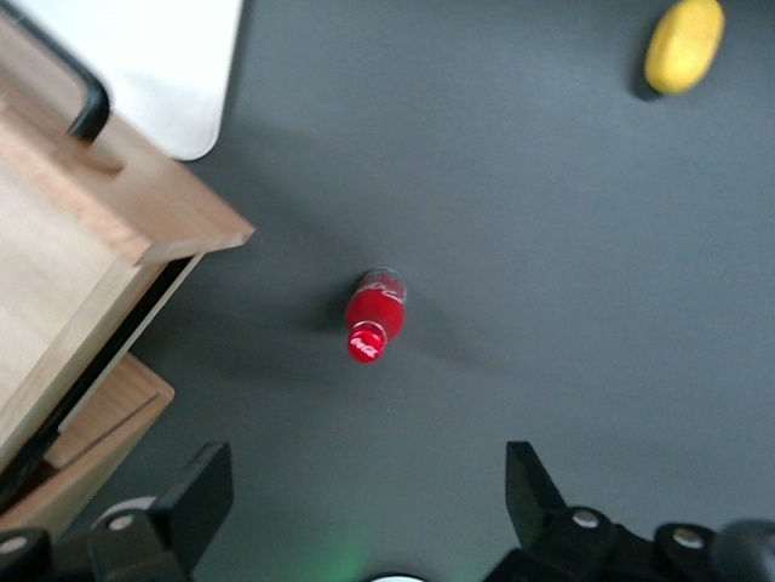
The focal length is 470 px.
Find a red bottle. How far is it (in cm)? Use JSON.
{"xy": [375, 309], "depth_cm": 39.5}
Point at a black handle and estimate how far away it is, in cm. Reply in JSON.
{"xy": [90, 121], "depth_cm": 23.7}
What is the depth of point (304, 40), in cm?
47.3
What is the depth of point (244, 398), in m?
0.571
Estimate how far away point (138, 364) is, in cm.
55.4
